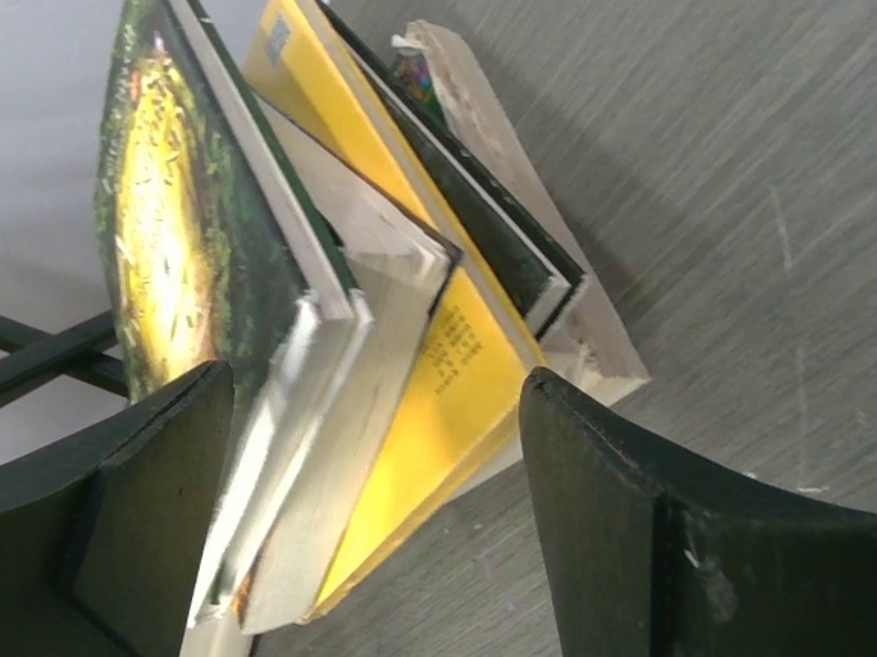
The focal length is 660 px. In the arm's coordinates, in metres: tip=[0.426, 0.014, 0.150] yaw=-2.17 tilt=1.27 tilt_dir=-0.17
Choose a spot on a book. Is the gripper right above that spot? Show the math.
Book: pixel (481, 352)
Going straight down, the gripper lands at: (478, 383)
Gap right in the picture ≈ 0.002 m
Gap up in the picture ≈ 0.008 m
Picture right, in the arm's axes = (cos(yaw), sin(yaw)) = (cos(-2.17), sin(-2.17)) = (-0.564, -0.826)
Picture up, in the arm's axes = (-sin(yaw), cos(yaw)) = (0.826, -0.564)
Move = gap right × picture right + gap up × picture up = 0.002 × (-0.564, -0.826) + 0.008 × (0.826, -0.564) = (0.005, -0.006) m
New position = tip + move = (0.426, 0.014) + (0.005, -0.006) = (0.431, 0.008) m
Length of the move = √(0.005² + (-0.006)²) = 0.008 m
Lined up (within 0.02 m)? 0.008 < 0.02, so yes
